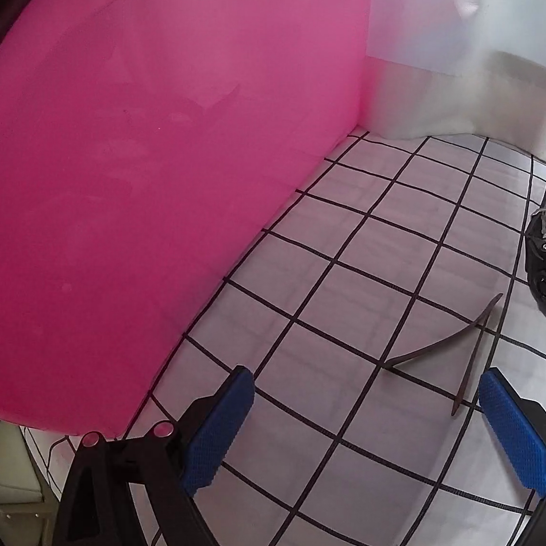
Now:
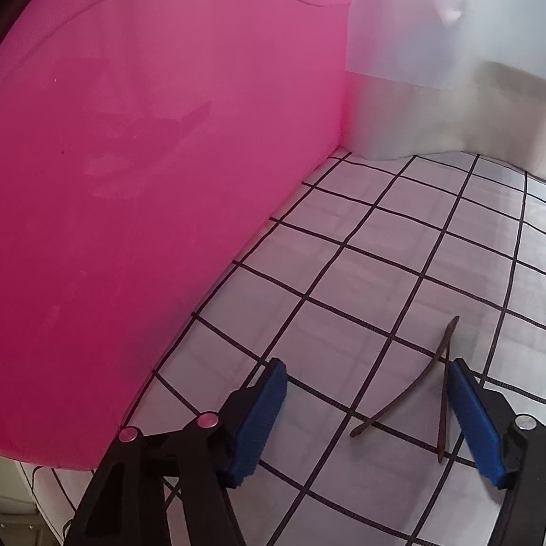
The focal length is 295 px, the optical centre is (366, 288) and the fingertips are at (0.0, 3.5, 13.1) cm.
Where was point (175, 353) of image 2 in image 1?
[206, 315]
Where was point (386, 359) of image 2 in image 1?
[411, 316]
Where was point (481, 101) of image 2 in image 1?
[491, 88]
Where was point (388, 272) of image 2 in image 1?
[408, 239]
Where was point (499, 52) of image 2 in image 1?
[510, 43]
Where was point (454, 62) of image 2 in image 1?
[469, 51]
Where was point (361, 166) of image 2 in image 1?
[379, 144]
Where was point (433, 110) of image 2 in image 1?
[447, 95]
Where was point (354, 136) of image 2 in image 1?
[373, 117]
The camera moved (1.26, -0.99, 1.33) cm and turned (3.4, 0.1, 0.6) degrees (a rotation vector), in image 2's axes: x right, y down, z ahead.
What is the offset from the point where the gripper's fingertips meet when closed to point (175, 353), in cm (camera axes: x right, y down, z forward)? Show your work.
Same point in image 1: (206, 315)
Lens distortion: too large to triangulate
Depth: about 12.6 cm
Right of the camera: about -9.9 cm
Down from the camera: about 3.3 cm
From the fingertips = (right, down, depth) - fingertips = (-9.9, 3.3, 12.6) - (0.0, 3.5, 13.1) = (-9.9, -0.2, -0.5) cm
Between the fingers? no
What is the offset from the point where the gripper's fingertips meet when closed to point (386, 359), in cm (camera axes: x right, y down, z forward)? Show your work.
Same point in image 1: (411, 316)
Lens distortion: small
Corrected for the turn = (411, 316) rotated by (-3.4, -0.1, -0.6) degrees = (411, 333)
Disparity in y = 333 - 359 = -26 px
Pixels from centre = 333 - 288 = 45 px
Depth = (focal length * move down - pixels from centre * move ahead) / disparity = (295 * (-0.99) - 45 * 1.33) / (-26) = (-292.05 - 59.85) / (-26) = -351.9 / (-26) = 13.5 cm
Right of the camera = (x - centre x) * depth / focal length = (386 - 366) * 13.5 / 295 = 0.9 cm
Down from the camera = (y - centre y) * depth / focal length = (359 - 288) * 13.5 / 295 = 3.2 cm
From the fingertips = (right, down, depth) - fingertips = (0.9, 3.2, 13.5) - (0.0, 3.5, 13.1) = (0.9, -0.3, 0.4) cm
Between the fingers? yes
